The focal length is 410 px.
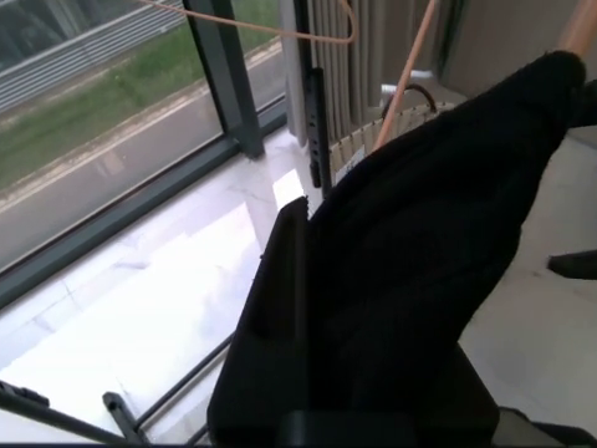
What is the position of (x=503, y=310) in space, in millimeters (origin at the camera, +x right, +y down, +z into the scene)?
(616, 262, 1244)

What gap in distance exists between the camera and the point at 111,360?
47.35 inches

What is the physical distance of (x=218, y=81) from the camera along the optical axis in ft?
4.798

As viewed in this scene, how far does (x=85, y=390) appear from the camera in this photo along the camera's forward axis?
1154 mm

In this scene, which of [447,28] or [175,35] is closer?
[175,35]

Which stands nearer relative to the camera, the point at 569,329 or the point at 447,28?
the point at 569,329

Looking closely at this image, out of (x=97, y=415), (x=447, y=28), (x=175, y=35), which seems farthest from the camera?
(x=447, y=28)

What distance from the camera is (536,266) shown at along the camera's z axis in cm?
132.4

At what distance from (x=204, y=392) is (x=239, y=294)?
30.9 centimetres

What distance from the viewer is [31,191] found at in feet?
4.375

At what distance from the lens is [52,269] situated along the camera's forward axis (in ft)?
4.548

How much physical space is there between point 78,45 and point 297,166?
834 millimetres

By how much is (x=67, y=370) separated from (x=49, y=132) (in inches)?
28.92

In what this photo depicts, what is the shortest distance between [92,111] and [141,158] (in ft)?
0.876

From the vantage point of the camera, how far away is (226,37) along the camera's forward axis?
4.256 feet

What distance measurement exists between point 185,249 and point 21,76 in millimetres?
700

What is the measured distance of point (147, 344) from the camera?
122.7 centimetres

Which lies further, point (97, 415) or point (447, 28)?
point (447, 28)

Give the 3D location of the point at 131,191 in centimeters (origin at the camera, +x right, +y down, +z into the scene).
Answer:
(-64.6, -12.6, 155.5)

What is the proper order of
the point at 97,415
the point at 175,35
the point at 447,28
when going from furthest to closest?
the point at 447,28 → the point at 175,35 → the point at 97,415

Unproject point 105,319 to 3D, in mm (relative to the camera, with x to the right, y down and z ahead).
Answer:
(-617, 303, 1279)

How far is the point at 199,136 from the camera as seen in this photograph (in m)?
1.698

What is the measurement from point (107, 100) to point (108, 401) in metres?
0.937
